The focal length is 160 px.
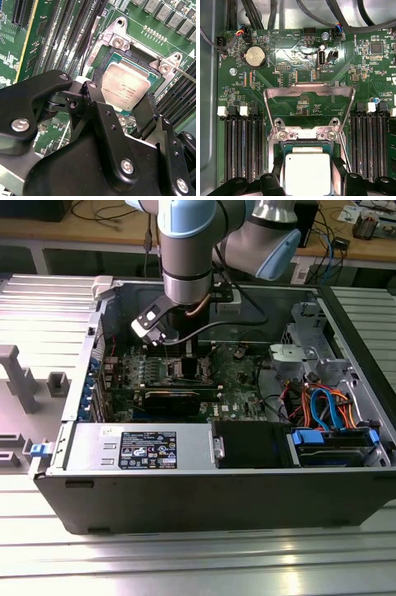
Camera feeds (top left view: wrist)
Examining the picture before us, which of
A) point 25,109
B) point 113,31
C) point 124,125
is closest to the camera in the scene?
point 25,109

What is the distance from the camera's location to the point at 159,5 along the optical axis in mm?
109

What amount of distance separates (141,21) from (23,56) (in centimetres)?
8.9

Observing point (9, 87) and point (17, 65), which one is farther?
point (17, 65)

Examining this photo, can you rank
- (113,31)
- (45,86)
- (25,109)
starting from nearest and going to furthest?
(25,109), (45,86), (113,31)

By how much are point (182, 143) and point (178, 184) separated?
4.8 centimetres

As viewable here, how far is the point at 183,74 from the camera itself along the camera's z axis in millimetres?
126

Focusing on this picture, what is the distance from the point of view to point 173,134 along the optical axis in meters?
0.101

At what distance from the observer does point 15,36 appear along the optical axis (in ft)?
0.445

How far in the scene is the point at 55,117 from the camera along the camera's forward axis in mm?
183

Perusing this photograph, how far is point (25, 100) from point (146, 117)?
0.093m

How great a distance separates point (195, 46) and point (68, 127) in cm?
15.2

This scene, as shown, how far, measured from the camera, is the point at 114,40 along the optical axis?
0.124m

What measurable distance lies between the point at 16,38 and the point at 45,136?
11.6 cm

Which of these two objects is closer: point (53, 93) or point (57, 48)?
point (53, 93)

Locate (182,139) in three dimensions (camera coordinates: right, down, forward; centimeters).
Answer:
(5.8, 2.9, 10.7)

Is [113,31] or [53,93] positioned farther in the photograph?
[113,31]

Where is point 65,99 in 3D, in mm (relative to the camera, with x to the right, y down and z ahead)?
(-21, 1, 105)

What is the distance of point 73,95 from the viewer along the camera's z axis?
0.105 metres

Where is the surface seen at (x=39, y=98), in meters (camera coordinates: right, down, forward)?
(-0.029, 0.001, 0.084)

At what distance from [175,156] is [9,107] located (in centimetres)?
8.2

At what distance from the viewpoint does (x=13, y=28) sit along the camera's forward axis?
5.19 inches

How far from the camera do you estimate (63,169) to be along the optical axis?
0.058 m
